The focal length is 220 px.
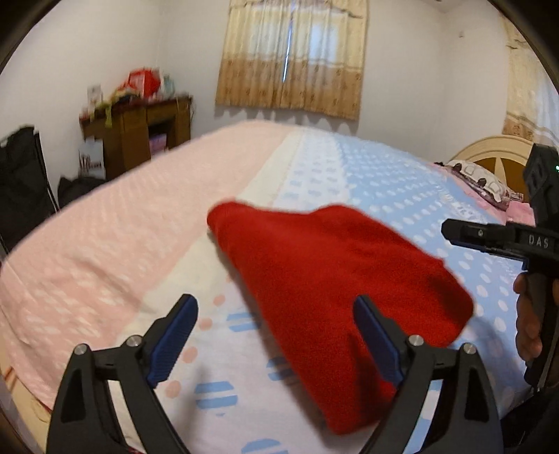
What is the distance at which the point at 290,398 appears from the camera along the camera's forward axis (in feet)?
0.376

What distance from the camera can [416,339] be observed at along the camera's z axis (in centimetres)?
6.4

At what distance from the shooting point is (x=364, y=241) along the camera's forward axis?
19.9 centimetres

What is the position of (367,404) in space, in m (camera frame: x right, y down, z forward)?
(0.050, 0.087, 0.079)

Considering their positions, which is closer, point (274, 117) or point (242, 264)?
point (242, 264)

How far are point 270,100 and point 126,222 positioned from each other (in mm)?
2115

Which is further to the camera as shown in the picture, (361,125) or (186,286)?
(361,125)

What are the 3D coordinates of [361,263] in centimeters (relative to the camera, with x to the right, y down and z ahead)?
(7.3, 2.1, 16.8)

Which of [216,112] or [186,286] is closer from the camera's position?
[186,286]

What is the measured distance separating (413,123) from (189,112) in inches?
98.45

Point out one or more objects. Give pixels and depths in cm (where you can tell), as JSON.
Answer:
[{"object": "pillow", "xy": [478, 178]}, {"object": "wooden cabinet", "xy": [140, 132], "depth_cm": 133.0}, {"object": "red fleece garment", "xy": [335, 279], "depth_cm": 14.4}]

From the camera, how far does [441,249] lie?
0.296m

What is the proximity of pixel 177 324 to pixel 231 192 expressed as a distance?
314 millimetres

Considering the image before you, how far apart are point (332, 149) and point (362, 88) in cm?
165.5

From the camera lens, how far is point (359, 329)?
97mm

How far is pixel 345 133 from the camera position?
6.531 ft

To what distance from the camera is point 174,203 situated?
0.310m

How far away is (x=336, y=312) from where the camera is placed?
0.395ft
